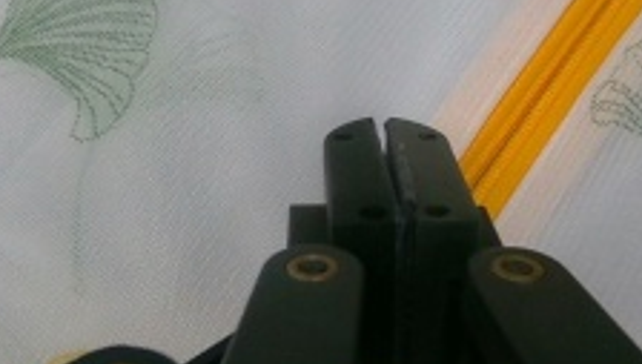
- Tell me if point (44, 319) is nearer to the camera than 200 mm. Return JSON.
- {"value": true}
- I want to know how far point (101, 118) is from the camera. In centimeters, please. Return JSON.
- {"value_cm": 11.9}
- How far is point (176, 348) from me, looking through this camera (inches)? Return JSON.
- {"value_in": 4.2}
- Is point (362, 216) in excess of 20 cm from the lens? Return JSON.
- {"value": false}
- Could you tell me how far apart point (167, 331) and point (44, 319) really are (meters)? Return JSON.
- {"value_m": 0.022}
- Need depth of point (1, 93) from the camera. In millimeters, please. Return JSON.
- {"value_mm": 122}
